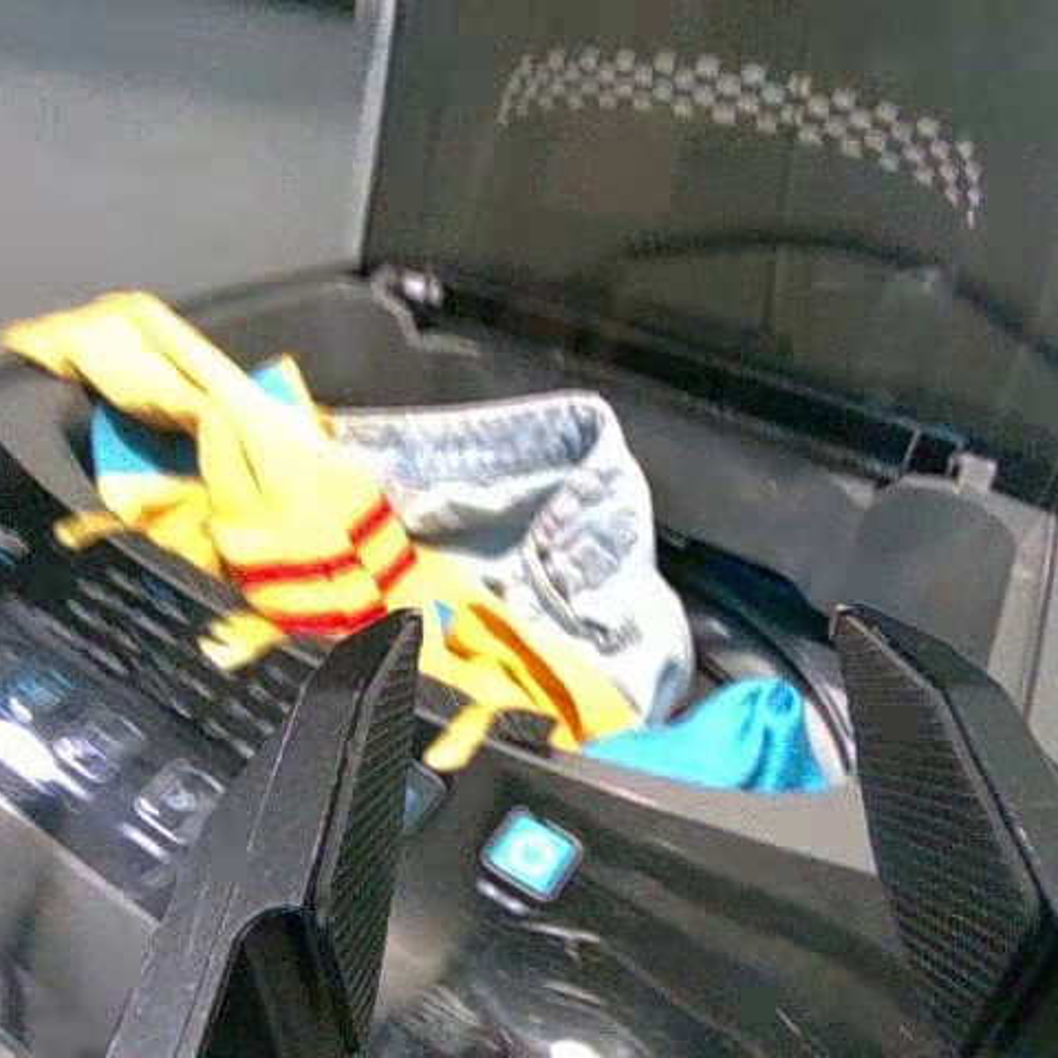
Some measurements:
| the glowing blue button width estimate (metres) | 0.019 |
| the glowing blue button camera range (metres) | 0.192 |
